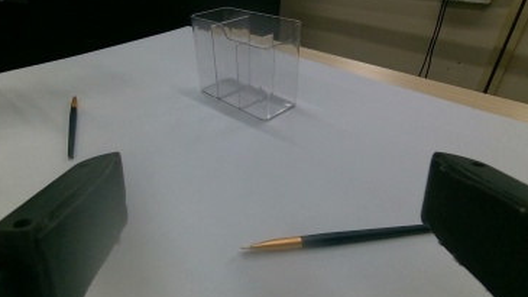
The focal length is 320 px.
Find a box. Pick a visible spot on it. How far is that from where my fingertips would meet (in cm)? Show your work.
Where the fingertips would meet: at (268, 161), depth: about 11.2 cm
Box: at (249, 45), depth: about 32.2 cm
Ahead = object depth - fingertip depth = 32.2 - 11.2 = 21.0 cm
Right of the fingertips: about -0.3 cm
Down from the fingertips: about -10.6 cm
Total distance = sqrt(ahead^2 + right^2 + down^2) = sqrt(21.0^2 + (-0.3)^2 + (-10.6)^2) = 23.5 cm
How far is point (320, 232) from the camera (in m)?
0.227
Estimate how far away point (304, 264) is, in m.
0.206
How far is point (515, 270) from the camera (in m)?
0.059
